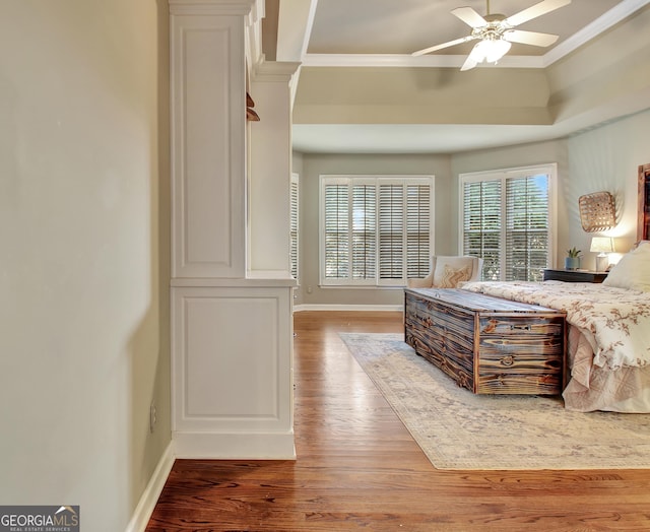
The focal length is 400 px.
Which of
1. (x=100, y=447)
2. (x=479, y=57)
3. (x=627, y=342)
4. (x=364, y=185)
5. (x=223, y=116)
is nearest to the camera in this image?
(x=100, y=447)

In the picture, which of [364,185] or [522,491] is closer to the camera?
[522,491]

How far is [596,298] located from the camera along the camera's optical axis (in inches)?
113

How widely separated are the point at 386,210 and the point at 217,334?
5593 millimetres

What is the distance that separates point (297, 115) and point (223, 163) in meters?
3.42

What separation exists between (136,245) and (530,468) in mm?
2102

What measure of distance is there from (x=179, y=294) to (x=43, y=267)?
1157 mm

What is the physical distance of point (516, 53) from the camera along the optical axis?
482cm

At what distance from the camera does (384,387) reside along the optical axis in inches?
125

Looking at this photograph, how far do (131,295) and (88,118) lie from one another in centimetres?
65

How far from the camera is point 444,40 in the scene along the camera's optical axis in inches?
177

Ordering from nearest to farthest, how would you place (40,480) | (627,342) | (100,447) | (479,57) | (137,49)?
(40,480) → (100,447) → (137,49) → (627,342) → (479,57)

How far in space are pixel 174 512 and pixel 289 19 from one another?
292cm

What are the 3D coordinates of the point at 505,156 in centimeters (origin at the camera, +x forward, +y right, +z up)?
(661, 297, 180)

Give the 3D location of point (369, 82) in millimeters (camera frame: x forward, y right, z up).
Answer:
(5031, 555, 2303)

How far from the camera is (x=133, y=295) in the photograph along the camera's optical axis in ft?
5.02

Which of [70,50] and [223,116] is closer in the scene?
[70,50]

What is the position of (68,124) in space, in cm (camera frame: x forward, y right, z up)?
(104, -66, 37)

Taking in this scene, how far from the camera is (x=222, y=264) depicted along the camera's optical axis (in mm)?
2100

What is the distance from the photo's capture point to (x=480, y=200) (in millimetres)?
6918

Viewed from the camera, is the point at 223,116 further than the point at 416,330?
No

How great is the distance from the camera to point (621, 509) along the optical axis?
1683 millimetres

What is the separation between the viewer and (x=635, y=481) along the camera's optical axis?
1885mm
